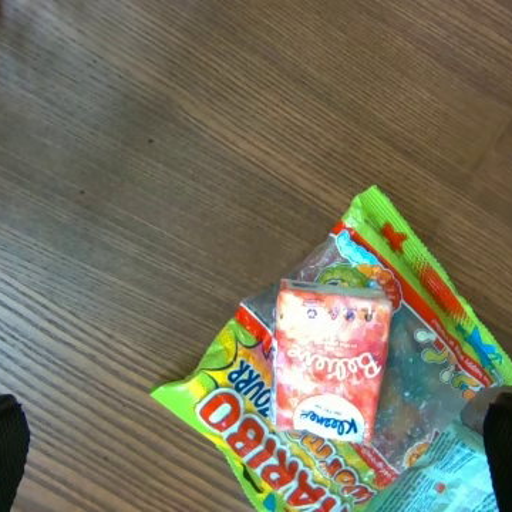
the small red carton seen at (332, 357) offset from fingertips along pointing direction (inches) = 4
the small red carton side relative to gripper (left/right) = right
